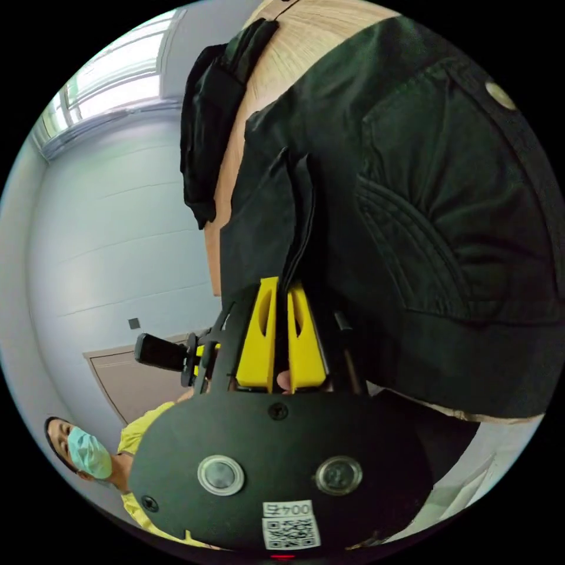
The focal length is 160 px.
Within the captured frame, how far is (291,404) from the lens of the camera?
0.047 metres
